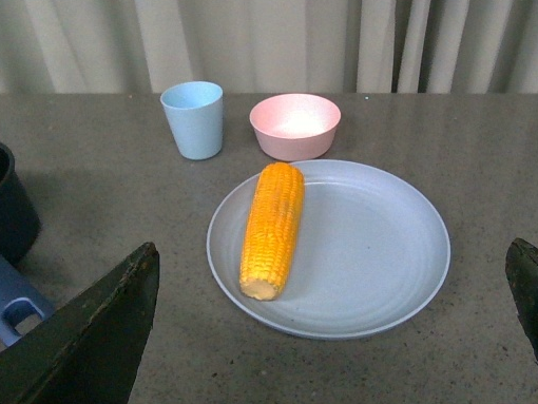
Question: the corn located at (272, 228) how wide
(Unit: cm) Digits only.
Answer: 4.8

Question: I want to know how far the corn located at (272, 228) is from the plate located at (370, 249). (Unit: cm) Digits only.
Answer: 10.3

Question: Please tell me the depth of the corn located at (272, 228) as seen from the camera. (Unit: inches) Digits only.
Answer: 14.8

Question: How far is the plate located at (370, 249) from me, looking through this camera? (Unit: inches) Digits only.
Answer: 16.1

